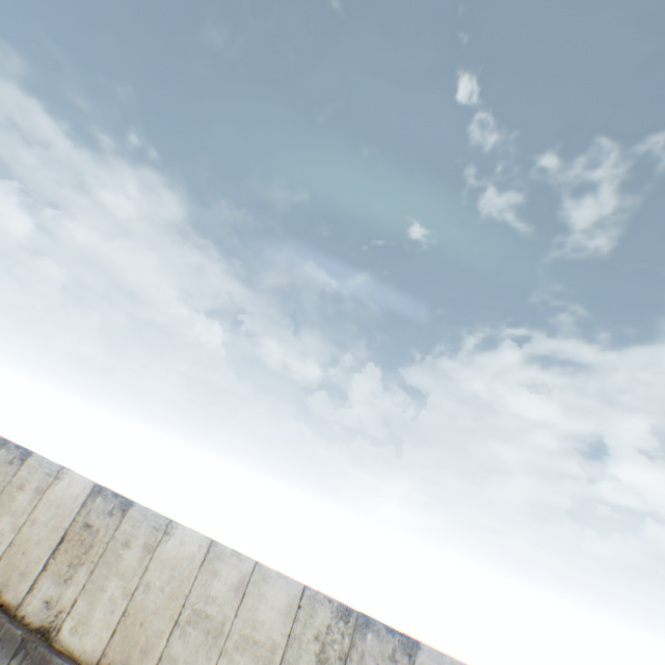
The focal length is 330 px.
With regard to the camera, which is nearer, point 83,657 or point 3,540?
point 83,657

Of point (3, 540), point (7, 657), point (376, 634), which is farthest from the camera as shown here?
point (3, 540)

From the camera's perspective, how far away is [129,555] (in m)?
7.95

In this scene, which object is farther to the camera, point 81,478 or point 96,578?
point 81,478

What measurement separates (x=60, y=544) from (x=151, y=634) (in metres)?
3.26

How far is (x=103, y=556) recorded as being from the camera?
8.00 meters

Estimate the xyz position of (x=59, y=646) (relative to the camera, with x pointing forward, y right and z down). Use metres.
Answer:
(7.22, -5.92, 6.83)

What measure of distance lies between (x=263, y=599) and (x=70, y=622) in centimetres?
440

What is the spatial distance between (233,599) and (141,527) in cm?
289

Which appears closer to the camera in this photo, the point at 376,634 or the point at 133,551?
the point at 376,634

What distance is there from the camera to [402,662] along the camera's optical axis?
652 cm

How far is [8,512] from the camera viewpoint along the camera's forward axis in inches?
344

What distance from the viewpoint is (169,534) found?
8.08 m

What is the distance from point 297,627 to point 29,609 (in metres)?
6.26

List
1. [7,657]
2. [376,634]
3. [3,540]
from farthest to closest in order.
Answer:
[3,540] > [7,657] > [376,634]

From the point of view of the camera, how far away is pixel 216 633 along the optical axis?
705 centimetres

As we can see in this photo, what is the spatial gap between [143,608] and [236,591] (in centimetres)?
211

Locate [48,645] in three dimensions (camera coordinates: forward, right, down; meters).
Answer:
(7.23, -6.18, 6.81)

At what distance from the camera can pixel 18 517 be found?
866 cm

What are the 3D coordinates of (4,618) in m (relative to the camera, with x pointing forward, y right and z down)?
(7.55, -7.45, 6.50)

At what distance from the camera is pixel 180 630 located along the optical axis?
23.4ft

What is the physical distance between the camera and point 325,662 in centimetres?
664

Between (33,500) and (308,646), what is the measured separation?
796 cm
